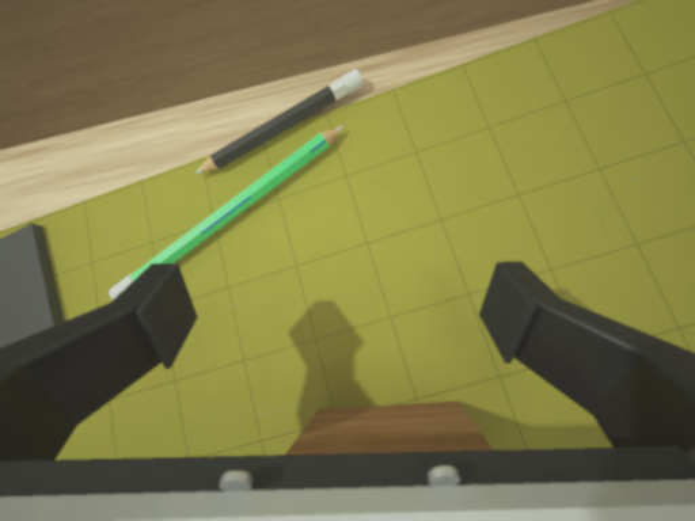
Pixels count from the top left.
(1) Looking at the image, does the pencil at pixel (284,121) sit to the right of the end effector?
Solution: nope
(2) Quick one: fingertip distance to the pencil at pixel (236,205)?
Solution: Around 0.081 m, I'd say.
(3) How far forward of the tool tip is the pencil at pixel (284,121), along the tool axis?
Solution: Around 0.091 m forward.
